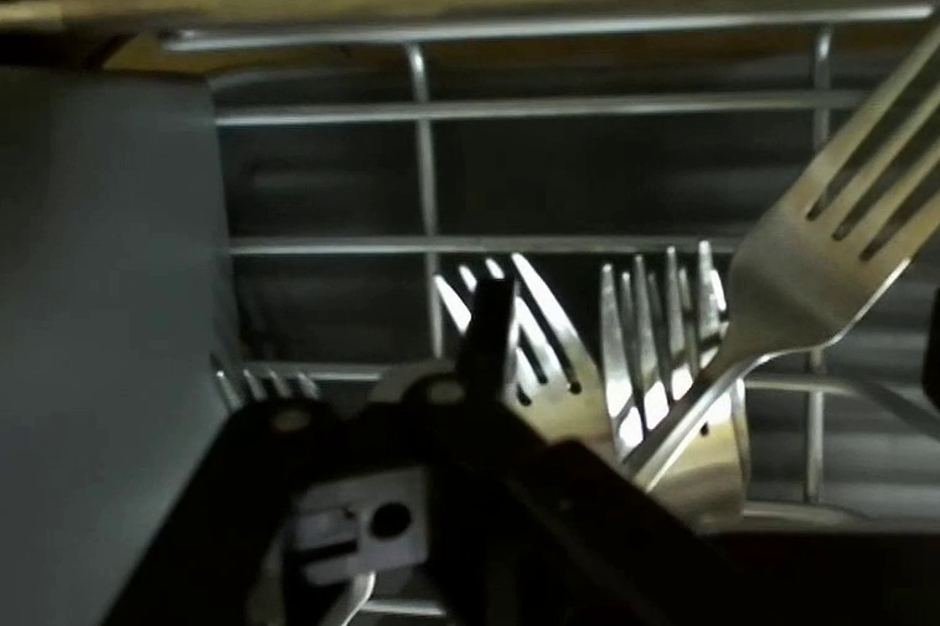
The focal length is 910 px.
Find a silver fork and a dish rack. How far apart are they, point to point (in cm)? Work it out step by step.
Silver fork: pixel (819, 262), depth ≈ 18.0 cm
Dish rack: pixel (576, 132), depth ≈ 20.7 cm
Difference in the image plane ≈ 5.5 cm
Depth difference = 20.7 − 18.0 = 2.7 cm
Total distance = √(difference in the image plane² + depth difference²) = √(5.5² + 2.7²) = 6.1 cm
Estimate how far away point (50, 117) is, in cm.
13.9
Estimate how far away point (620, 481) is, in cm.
9.4
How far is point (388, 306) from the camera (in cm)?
22.1
